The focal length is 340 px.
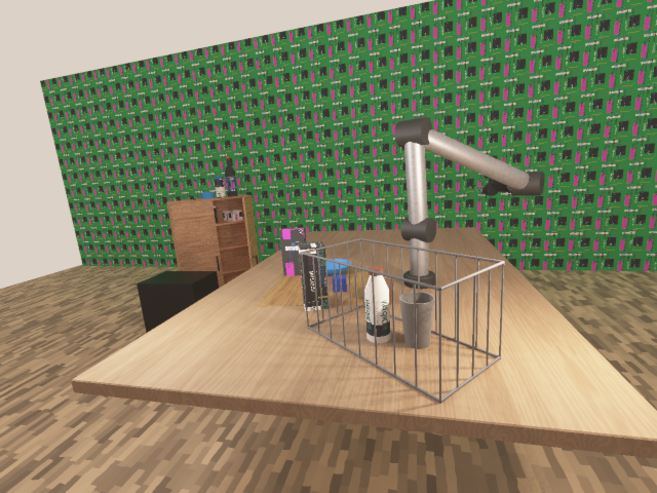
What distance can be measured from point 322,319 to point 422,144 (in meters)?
0.541

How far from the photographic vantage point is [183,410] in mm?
1647

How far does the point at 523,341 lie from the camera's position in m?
0.687

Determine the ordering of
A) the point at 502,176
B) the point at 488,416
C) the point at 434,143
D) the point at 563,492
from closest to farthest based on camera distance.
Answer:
the point at 488,416 → the point at 434,143 → the point at 502,176 → the point at 563,492

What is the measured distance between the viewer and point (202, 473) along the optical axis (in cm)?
128.0

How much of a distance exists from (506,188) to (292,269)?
0.789m

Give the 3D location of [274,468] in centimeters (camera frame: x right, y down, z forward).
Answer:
(-20.2, 83.3, 127.9)

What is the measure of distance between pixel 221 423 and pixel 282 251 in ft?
2.940

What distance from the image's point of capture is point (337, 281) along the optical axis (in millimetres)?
1038

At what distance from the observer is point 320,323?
0.835 meters

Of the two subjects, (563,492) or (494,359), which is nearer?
(494,359)

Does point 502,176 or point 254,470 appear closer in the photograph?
point 502,176

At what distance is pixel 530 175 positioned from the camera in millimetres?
1047

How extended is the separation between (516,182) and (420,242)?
0.356 meters

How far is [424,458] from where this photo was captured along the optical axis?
1276mm

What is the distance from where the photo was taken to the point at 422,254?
40.00 inches

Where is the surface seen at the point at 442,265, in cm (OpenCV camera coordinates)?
(41.7, 6.9, 124.3)

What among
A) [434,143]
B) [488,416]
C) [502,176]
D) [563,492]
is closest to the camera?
[488,416]

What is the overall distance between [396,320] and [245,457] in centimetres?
96.5

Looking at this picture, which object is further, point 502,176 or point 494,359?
point 502,176

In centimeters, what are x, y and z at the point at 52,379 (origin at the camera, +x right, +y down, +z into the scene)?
(-161.8, 78.0, 200.4)

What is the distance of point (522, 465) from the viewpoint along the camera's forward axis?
1.216 meters

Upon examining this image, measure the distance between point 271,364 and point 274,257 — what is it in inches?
36.09
